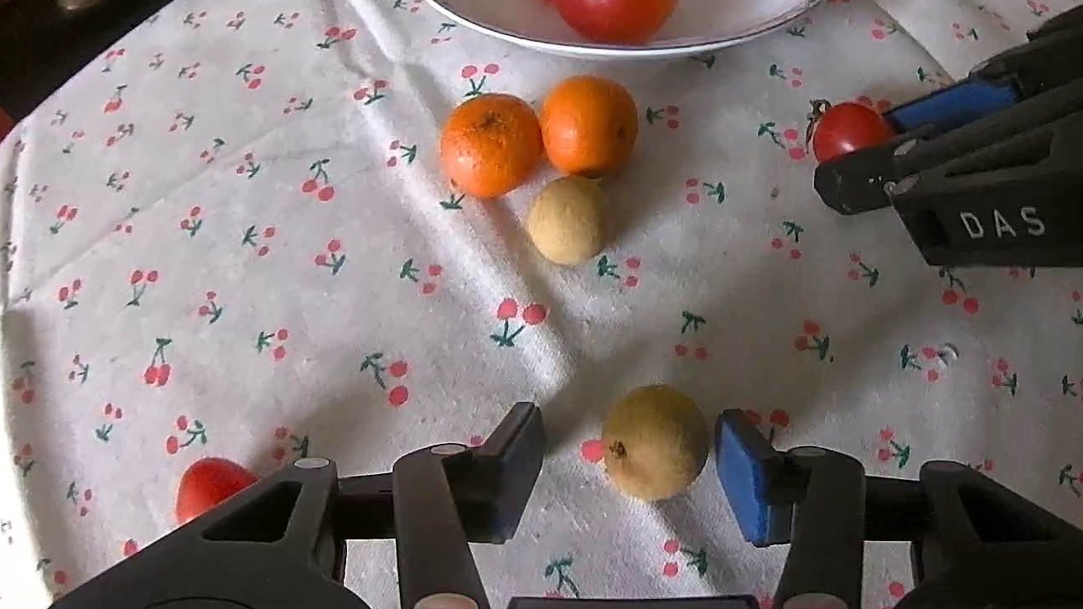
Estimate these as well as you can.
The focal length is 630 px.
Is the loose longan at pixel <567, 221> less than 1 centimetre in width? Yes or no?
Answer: no
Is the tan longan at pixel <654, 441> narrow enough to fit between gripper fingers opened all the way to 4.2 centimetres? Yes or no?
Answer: yes
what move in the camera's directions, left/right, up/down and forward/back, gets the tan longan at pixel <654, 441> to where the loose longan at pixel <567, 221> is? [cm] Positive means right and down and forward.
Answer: (-2.3, -5.2, 3.4)
